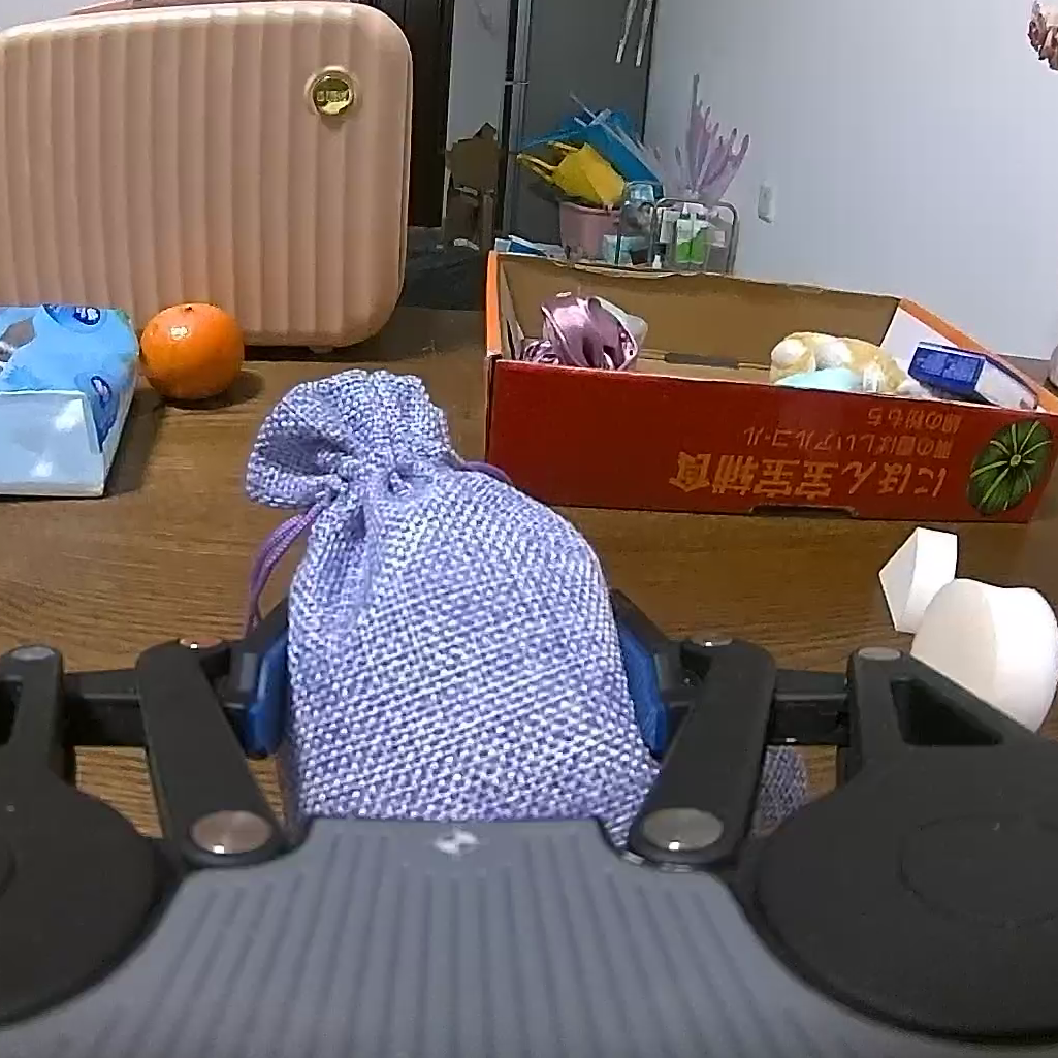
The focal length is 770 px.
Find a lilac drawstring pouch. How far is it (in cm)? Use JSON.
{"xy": [454, 663], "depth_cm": 10.7}
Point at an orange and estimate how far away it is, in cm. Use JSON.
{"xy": [191, 346], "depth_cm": 42.4}
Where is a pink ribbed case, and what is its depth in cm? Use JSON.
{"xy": [156, 159], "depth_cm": 44.6}
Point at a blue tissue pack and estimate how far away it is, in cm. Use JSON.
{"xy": [30, 411], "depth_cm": 31.4}
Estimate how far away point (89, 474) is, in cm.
33.3
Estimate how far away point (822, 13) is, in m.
1.475
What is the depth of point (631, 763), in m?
0.100
